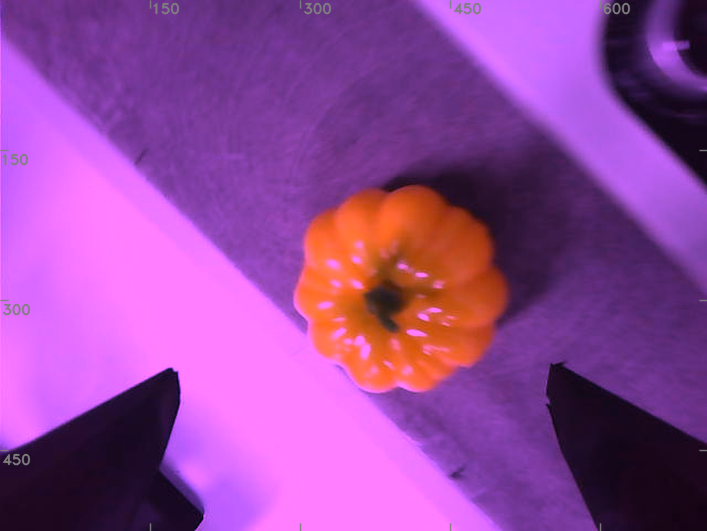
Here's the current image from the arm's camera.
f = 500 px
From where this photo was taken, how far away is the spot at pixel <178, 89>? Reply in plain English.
The camera depth at the spot at pixel <178, 89> is 23.3 centimeters.

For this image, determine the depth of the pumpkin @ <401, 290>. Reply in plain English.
Along the camera's viewing axis, the pumpkin @ <401, 290> is 17.9 centimeters out.

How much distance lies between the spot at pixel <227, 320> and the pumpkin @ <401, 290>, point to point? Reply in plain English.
distance from the spot at pixel <227, 320> to the pumpkin @ <401, 290> is roughly 11.7 centimeters

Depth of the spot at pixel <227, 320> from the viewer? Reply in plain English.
The estimated depth of the spot at pixel <227, 320> from the camera is 25.8 centimeters.

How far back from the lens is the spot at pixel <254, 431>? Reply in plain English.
The range from the camera to the spot at pixel <254, 431> is 27.0 centimeters.

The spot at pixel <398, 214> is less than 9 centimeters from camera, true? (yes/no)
No.

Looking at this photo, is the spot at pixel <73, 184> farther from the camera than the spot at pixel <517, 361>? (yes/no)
Yes.

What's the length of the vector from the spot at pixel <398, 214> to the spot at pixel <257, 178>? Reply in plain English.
Going straight from the spot at pixel <398, 214> to the spot at pixel <257, 178> covers 8.7 centimeters.

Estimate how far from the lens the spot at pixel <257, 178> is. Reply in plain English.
The range from the camera to the spot at pixel <257, 178> is 23.4 centimeters.

